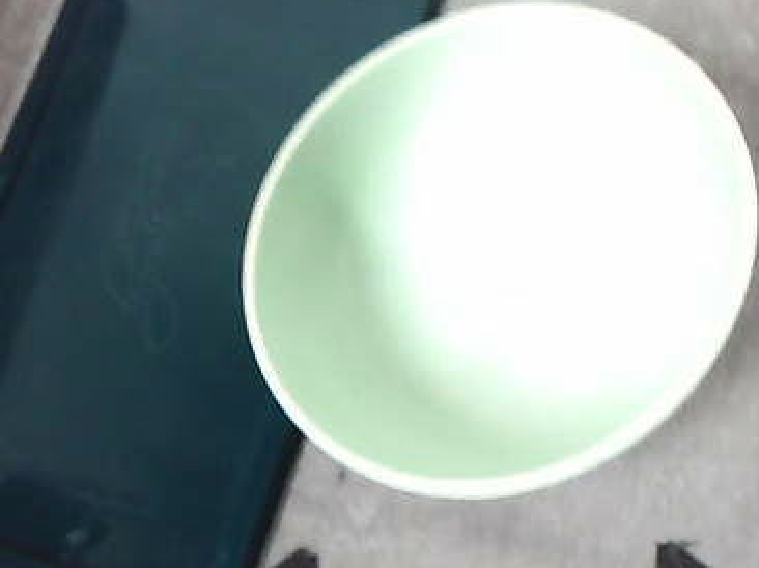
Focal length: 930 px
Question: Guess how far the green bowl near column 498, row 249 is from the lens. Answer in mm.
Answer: Maybe 303 millimeters.

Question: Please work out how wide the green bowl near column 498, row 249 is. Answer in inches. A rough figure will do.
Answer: 5 inches

